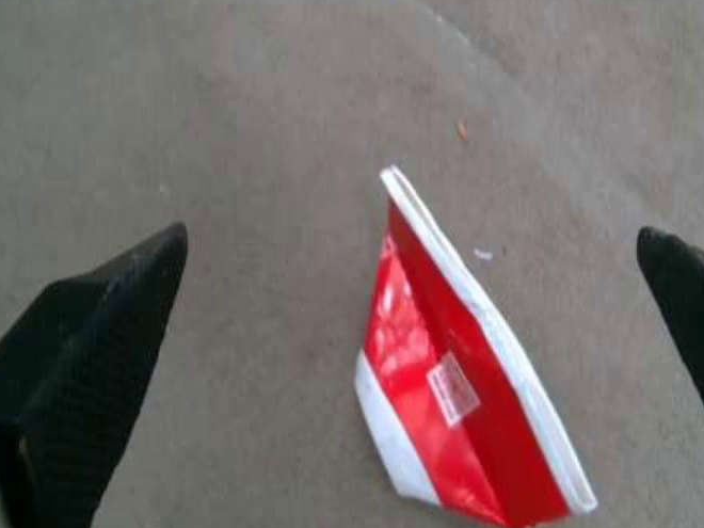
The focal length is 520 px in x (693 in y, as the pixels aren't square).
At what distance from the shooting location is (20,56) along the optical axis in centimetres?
31.2

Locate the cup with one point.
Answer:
(460, 368)

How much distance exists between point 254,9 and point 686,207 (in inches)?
13.36

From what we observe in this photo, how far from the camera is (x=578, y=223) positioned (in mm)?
358

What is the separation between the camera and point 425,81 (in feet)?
1.214

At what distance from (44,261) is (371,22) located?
243 millimetres

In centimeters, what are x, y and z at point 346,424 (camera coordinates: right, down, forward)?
(-0.3, 6.4, 28.6)

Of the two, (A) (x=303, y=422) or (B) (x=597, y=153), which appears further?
(B) (x=597, y=153)

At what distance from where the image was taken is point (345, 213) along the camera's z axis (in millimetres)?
323

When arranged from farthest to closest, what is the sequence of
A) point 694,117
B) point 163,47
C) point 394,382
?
point 694,117 > point 163,47 > point 394,382

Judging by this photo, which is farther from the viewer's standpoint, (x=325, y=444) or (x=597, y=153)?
(x=597, y=153)

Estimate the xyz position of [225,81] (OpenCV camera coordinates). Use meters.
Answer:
(-0.083, -0.089, 0.334)

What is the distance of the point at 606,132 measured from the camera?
0.392m

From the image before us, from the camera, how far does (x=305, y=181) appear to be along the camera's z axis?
324 mm

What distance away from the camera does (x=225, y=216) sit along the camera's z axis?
0.306 meters

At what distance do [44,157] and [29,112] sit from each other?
0.026 m

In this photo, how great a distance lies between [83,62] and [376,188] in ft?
0.626

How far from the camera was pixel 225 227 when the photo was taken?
0.995ft
